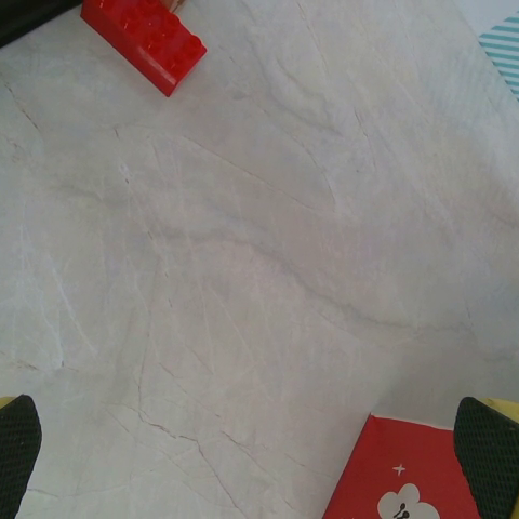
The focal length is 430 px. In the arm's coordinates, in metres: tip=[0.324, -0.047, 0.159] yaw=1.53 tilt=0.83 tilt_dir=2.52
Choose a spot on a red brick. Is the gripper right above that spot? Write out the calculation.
Red brick: pixel (144, 29)
Where the gripper would land: (99, 383)
Error right in the picture ≈ 0.005 m
Error up in the picture ≈ 0.189 m
Picture right, in the arm's axes = (cos(yaw), sin(yaw)) = (cos(1.53), sin(1.53)) = (0.041, 0.999)
Picture up, in the arm's axes = (-sin(yaw), cos(yaw)) = (-0.999, 0.041)
Move = error right · picture right + error up · picture up = 0.005 · (0.041, 0.999) + 0.189 · (-0.999, 0.041) = (-0.189, 0.013) m
Target = tip + move = (0.324, -0.047) + (-0.189, 0.013) = (0.135, -0.034) m
Length of the move = √((-0.189)² + 0.013²) = 0.189 m
Lined up (within 0.02 m)? 0.189 ≥ 0.02, so no
